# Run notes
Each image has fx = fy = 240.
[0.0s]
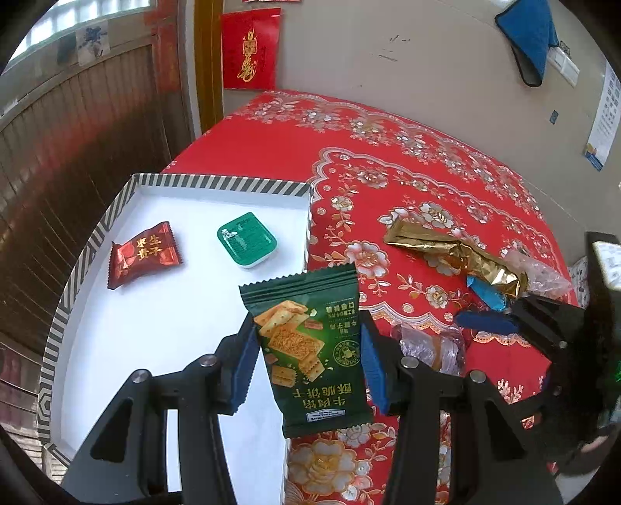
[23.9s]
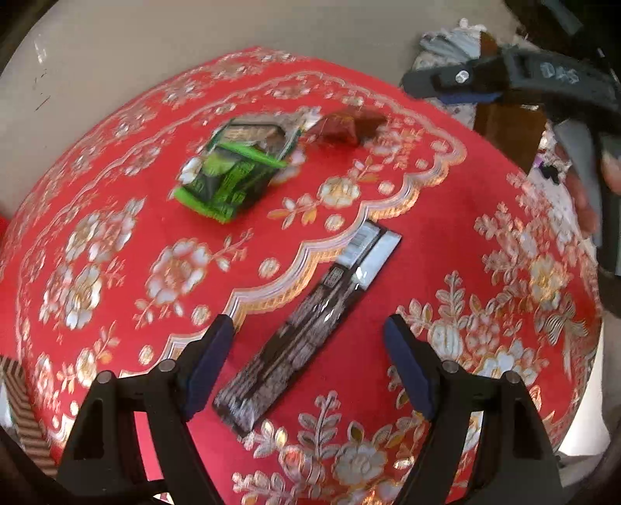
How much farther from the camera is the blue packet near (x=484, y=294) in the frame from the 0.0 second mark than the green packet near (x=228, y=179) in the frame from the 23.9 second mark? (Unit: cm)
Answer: 7.7cm.
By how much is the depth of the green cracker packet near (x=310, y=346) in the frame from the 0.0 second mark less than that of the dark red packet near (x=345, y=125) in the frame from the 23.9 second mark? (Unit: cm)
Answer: 6.4cm.
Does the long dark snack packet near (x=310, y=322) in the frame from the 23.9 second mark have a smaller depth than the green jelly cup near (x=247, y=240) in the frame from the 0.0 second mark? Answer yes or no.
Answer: Yes.
